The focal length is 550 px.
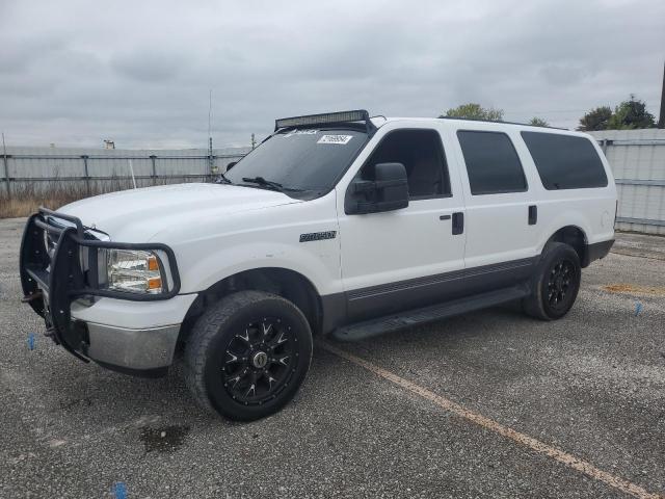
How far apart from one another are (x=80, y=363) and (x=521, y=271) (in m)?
3.89

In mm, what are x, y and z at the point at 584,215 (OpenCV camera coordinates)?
(2619, -351, 5672)

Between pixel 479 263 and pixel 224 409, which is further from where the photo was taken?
pixel 479 263

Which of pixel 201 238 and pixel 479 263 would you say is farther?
pixel 479 263

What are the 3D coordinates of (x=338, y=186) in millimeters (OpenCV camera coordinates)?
(39, -430, 3732)

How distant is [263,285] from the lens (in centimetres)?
375

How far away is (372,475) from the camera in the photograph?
9.32 feet

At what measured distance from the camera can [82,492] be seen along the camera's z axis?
2.68m

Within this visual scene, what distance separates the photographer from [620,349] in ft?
15.6

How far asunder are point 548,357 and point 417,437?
73.7 inches

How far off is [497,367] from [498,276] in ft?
2.99

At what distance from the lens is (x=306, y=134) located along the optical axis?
4508 mm

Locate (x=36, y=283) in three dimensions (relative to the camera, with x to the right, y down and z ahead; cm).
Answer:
(-201, 23, 372)

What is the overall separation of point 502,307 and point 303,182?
10.3ft

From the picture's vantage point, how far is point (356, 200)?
3791mm

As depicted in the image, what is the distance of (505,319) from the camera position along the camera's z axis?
561 cm

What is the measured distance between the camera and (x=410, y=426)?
333cm

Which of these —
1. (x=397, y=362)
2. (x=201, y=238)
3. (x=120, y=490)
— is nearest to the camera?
(x=120, y=490)

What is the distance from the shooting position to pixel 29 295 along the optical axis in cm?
378

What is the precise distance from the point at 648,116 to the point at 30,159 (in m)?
42.2

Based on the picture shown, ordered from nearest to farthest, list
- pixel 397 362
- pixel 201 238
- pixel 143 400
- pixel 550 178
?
1. pixel 201 238
2. pixel 143 400
3. pixel 397 362
4. pixel 550 178

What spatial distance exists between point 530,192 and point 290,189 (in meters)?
2.46

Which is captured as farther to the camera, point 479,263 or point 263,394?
point 479,263
